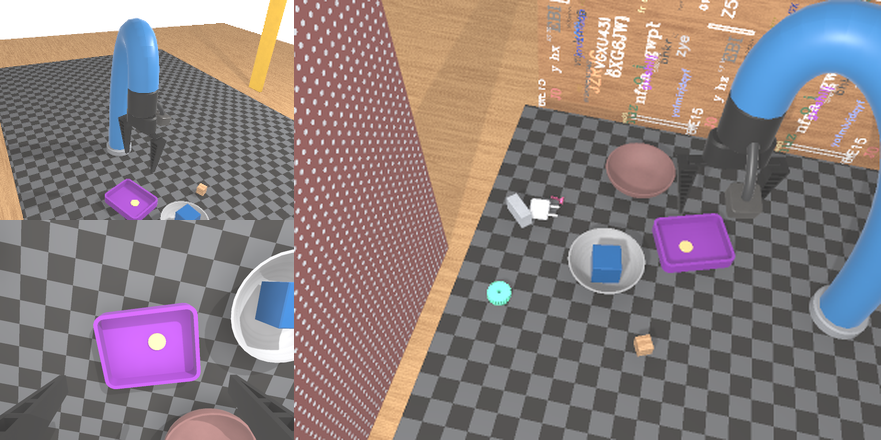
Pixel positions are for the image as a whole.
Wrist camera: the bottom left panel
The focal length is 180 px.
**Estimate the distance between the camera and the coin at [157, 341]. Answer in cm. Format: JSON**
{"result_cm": 24.1}

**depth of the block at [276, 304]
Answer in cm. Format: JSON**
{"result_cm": 19.0}

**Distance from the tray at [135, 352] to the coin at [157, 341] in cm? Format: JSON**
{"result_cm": 3.3}

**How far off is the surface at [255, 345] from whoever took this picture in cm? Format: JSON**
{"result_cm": 22.7}

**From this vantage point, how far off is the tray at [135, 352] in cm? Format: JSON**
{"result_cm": 24.8}

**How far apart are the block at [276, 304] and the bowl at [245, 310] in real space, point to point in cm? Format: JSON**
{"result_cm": 4.1}

